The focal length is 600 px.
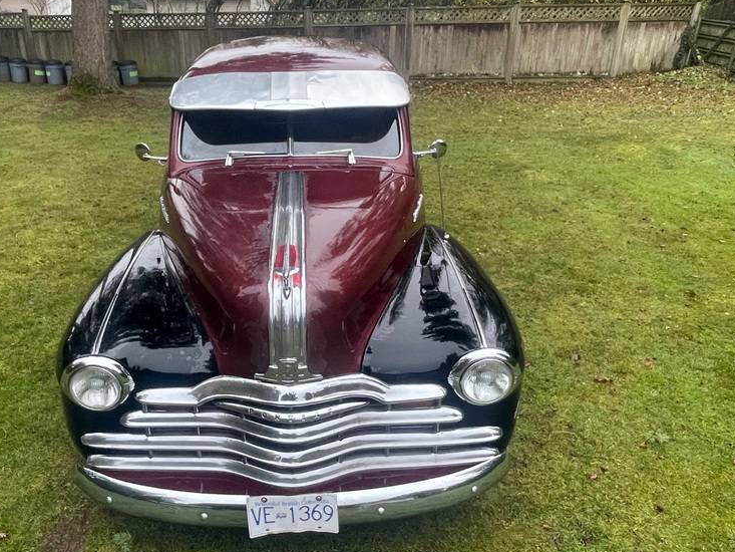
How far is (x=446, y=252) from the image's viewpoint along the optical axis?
3295 millimetres

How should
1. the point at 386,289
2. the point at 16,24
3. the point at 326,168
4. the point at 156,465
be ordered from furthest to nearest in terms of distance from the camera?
the point at 16,24
the point at 326,168
the point at 386,289
the point at 156,465

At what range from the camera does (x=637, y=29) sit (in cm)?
1394

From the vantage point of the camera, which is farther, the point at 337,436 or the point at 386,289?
the point at 386,289

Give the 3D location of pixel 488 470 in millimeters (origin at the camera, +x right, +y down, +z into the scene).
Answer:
(506, 819, 2585)

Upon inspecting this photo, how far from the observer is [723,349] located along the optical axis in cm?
438

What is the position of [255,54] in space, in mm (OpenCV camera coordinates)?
(-778, -1522, 4136)

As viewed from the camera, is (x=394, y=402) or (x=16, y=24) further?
(x=16, y=24)

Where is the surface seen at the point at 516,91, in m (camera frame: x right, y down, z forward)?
(3.19, -3.97, 13.45)

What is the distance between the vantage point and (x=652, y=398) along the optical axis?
386 centimetres

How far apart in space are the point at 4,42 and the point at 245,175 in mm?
14880

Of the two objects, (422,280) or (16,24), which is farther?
(16,24)

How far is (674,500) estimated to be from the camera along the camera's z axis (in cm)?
312

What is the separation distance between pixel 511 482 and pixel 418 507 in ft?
2.97

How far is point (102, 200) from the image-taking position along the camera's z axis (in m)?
6.94

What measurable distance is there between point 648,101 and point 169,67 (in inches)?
410

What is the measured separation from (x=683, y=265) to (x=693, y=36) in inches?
426

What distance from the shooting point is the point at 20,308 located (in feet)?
15.0

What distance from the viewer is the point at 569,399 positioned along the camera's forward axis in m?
3.82

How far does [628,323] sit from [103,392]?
3795mm

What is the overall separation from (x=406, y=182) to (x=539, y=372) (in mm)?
1553

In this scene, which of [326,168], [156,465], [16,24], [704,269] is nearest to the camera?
[156,465]

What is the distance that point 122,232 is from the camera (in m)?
6.02
